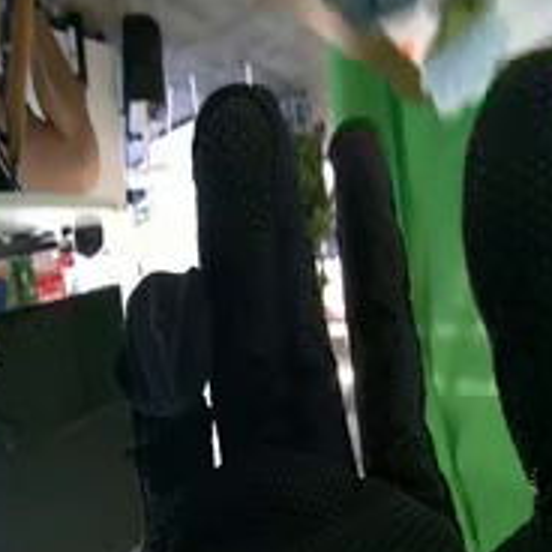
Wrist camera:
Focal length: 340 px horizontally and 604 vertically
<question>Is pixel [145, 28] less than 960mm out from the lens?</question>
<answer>no</answer>
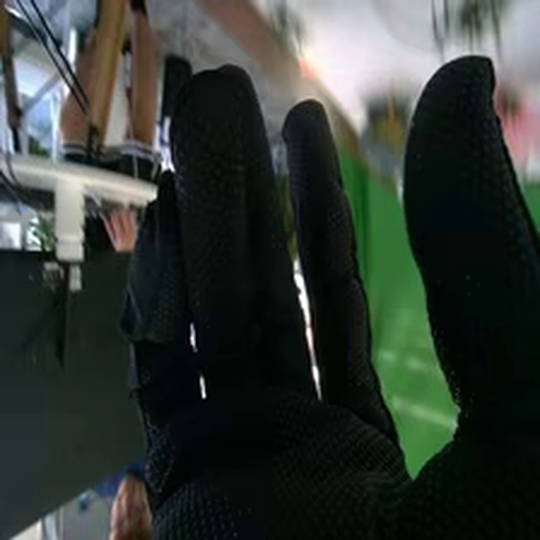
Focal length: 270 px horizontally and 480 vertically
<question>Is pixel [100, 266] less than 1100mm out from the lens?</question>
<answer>yes</answer>
